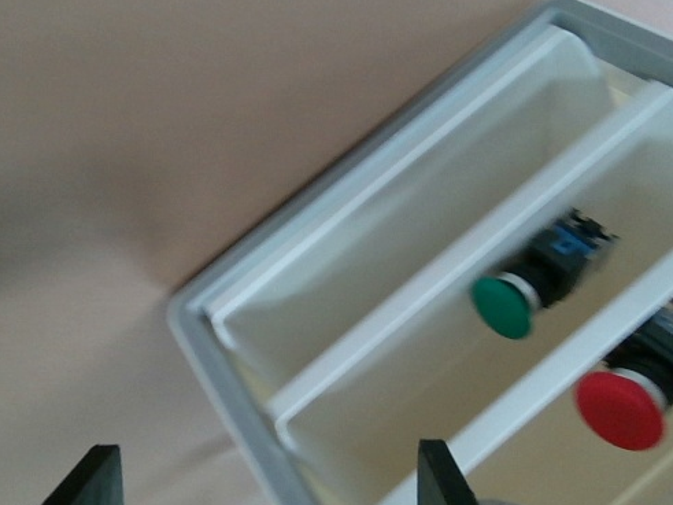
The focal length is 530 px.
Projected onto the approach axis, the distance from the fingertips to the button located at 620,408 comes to 71 millimeters.
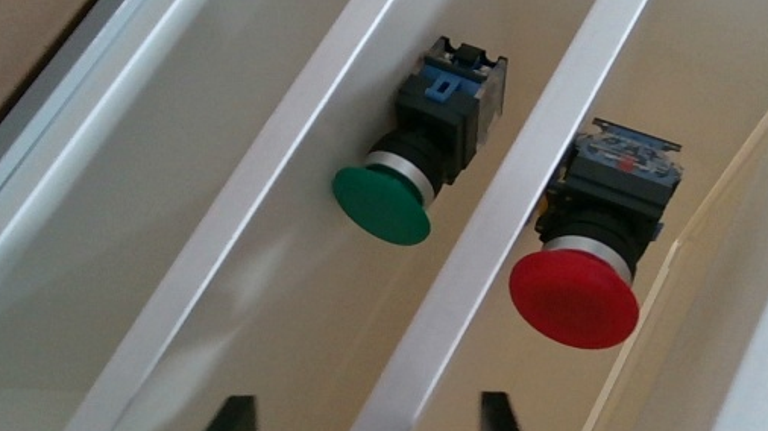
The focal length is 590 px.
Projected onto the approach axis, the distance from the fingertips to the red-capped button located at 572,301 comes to 16 millimeters.
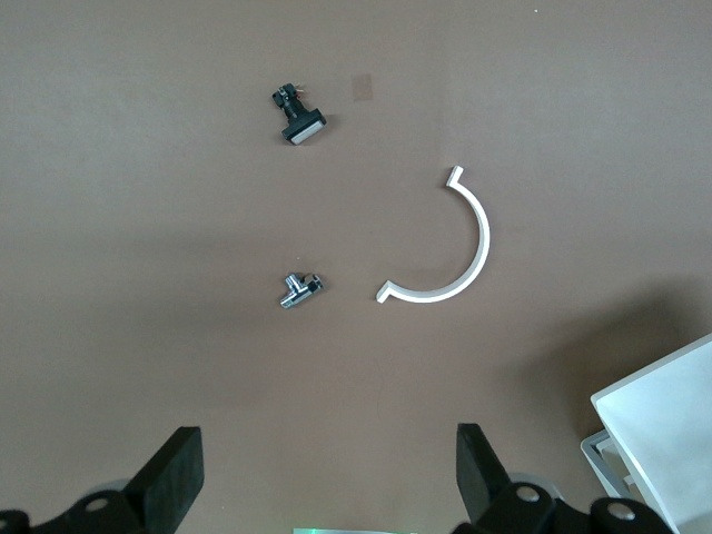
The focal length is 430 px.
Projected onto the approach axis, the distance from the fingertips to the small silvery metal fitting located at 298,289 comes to 395 millimeters.
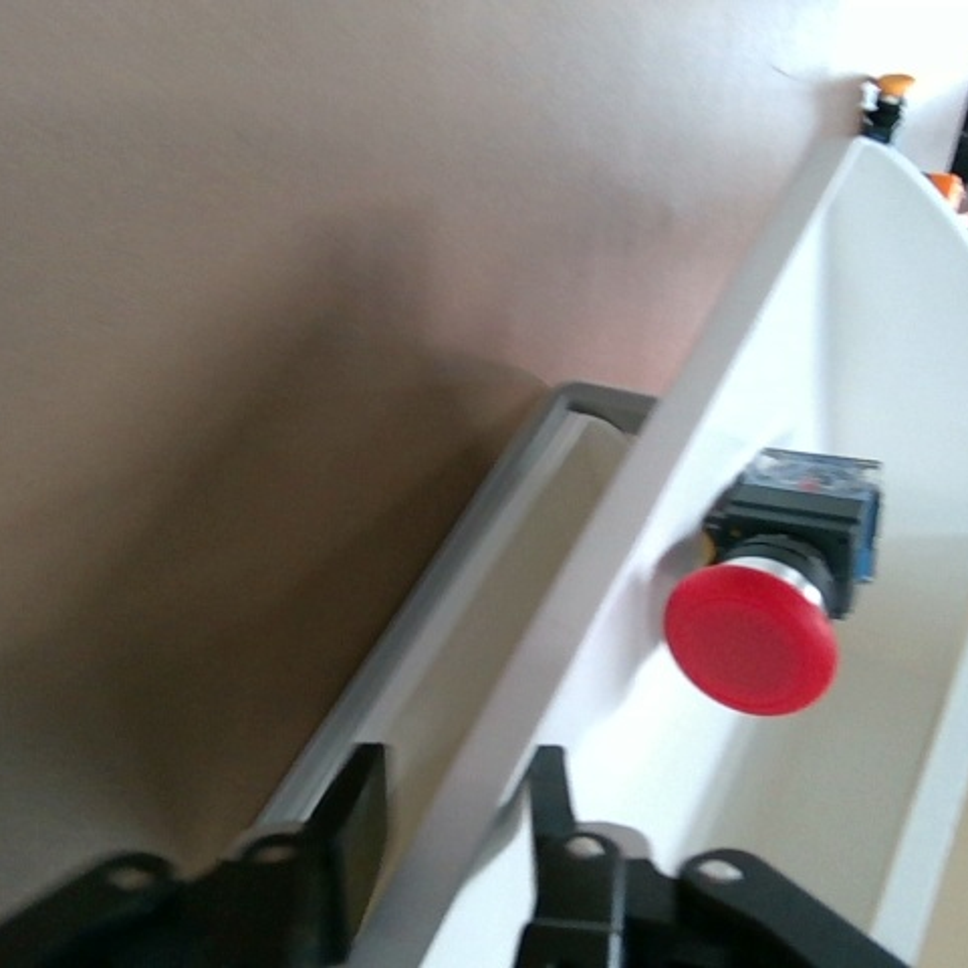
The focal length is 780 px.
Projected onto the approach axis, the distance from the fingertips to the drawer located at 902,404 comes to 111 millimeters.
